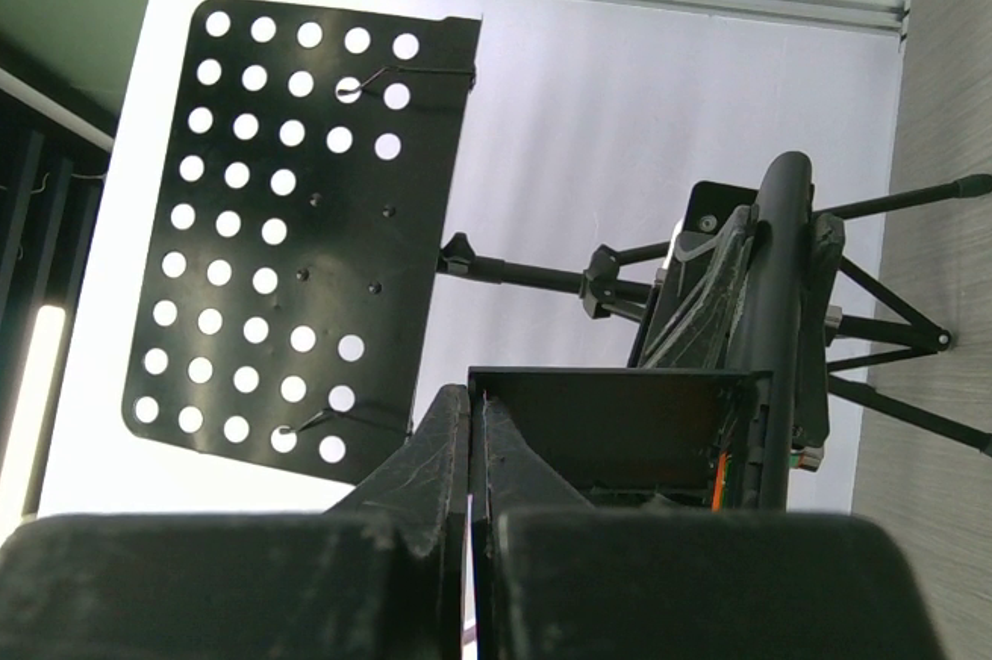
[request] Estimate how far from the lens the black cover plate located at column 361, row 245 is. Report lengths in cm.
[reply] Depth: 54.7 centimeters.
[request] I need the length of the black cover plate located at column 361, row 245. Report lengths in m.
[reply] Best guess, 0.392 meters.
